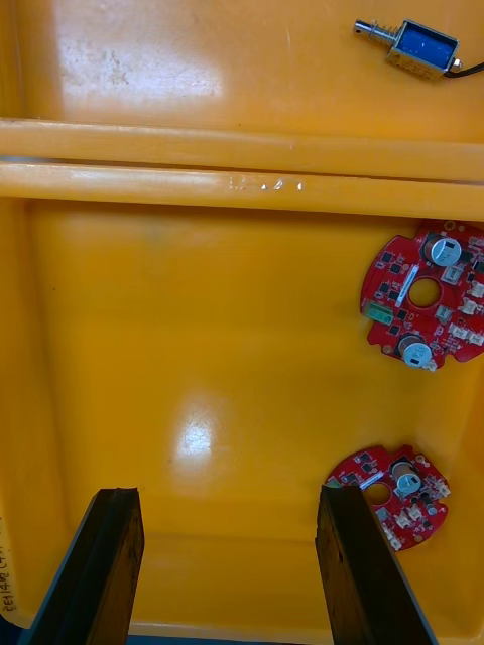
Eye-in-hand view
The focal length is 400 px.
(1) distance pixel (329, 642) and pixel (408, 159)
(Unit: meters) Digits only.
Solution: 0.312
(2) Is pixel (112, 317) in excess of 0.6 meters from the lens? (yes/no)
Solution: No
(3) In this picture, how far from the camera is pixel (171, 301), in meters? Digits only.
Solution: 0.257
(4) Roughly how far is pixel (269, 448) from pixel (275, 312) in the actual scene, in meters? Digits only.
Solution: 0.107
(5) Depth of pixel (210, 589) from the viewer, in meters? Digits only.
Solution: 0.293
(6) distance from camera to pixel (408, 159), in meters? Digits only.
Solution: 0.166
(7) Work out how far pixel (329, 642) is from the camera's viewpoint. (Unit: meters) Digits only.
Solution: 0.271
